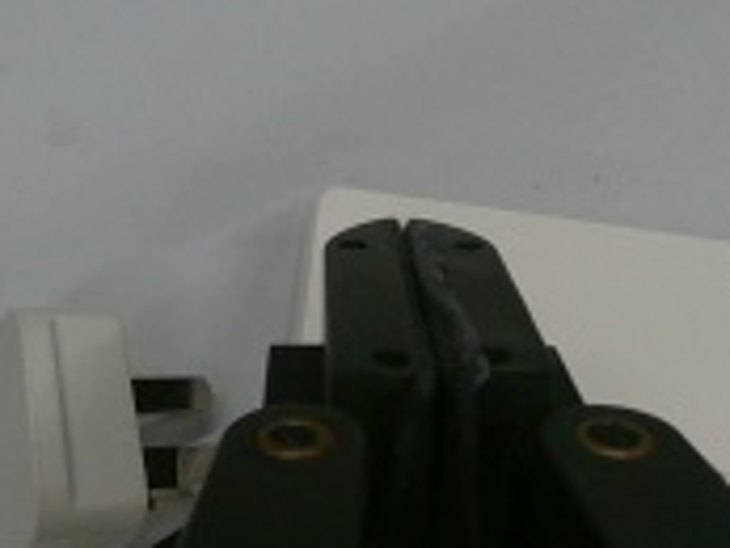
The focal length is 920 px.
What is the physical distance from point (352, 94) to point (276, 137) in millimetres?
19

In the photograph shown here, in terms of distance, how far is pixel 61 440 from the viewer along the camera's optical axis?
0.123 meters

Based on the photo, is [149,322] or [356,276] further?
[149,322]

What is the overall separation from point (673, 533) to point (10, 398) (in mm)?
99

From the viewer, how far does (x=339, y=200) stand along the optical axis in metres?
0.156

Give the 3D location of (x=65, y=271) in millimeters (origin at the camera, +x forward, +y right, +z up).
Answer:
(171, -56, 0)

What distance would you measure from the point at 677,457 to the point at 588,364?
0.075 m

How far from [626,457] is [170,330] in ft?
0.363

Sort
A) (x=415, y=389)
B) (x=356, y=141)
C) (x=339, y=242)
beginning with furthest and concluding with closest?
(x=356, y=141), (x=339, y=242), (x=415, y=389)

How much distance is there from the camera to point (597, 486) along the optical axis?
70 millimetres

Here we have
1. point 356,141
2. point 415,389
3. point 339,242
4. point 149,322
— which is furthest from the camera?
point 356,141

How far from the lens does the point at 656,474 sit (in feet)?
0.234

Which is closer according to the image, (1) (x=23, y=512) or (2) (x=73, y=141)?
(1) (x=23, y=512)

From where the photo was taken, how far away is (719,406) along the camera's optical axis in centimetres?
14.8

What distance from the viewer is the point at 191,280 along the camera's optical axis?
0.173 m

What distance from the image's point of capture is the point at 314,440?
2.94 inches

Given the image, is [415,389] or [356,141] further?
[356,141]

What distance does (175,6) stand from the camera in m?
0.199

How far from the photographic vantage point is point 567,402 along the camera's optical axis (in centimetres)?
8.5

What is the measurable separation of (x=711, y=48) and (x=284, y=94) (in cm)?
9.8

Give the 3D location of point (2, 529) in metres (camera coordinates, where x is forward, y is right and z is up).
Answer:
(0.134, -0.054, -0.038)

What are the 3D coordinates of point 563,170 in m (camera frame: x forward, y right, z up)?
(0.192, 0.041, 0.021)

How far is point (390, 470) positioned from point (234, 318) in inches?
3.64
